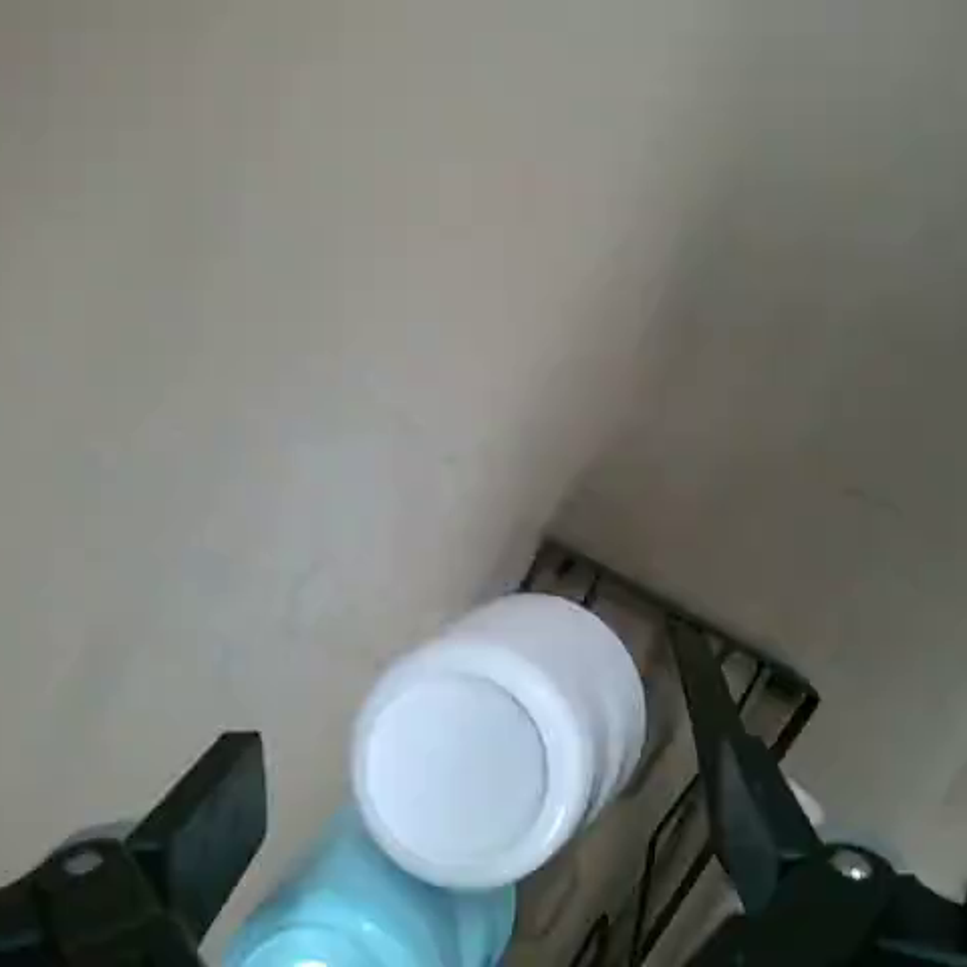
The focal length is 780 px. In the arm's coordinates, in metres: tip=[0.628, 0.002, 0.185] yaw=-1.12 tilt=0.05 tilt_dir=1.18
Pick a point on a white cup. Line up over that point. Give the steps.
White cup: pixel (496, 738)
Where the gripper would land: (507, 707)
Gap right in the picture: about -0.003 m
Gap up in the picture: about -0.006 m
Picture right, in the arm's axes = (cos(yaw), sin(yaw)) = (cos(-1.12), sin(-1.12)) = (0.436, -0.900)
Picture up, in the arm's axes = (-sin(yaw), cos(yaw)) = (0.900, 0.436)
Move = gap right * picture right + gap up * picture up = -0.003 * (0.436, -0.900) + (-0.006) * (0.900, 0.436) = (-0.007, 0.000) m
Goal = tip + move = (0.628, 0.002) + (-0.007, 0.000) = (0.621, 0.002) m
Distance to move = sqrt((-0.007)^2 + 0.000^2) = 0.007 m
Lined up before the move (within 0.02 m)? 0.007 < 0.02, so yes
